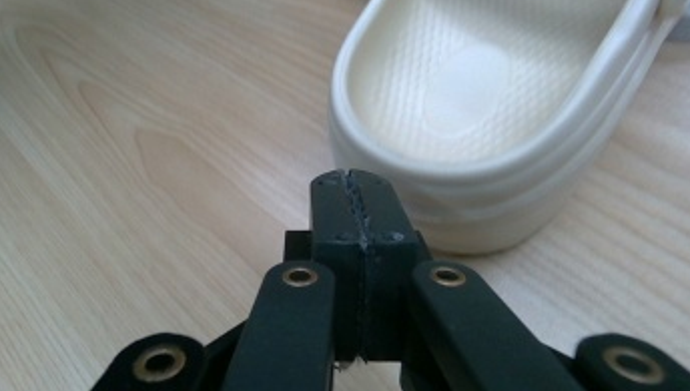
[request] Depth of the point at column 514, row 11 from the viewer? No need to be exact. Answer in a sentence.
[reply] The point at column 514, row 11 has a depth from the camera of 18 centimeters.
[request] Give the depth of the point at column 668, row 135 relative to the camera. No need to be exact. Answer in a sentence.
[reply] From the viewpoint of this photo, the point at column 668, row 135 is 17 centimeters away.
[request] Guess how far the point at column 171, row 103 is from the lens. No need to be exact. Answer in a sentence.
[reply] The point at column 171, row 103 appears at a camera distance of 21 centimeters.
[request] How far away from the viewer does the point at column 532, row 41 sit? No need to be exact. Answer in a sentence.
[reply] From the lens, the point at column 532, row 41 is about 18 centimeters away.
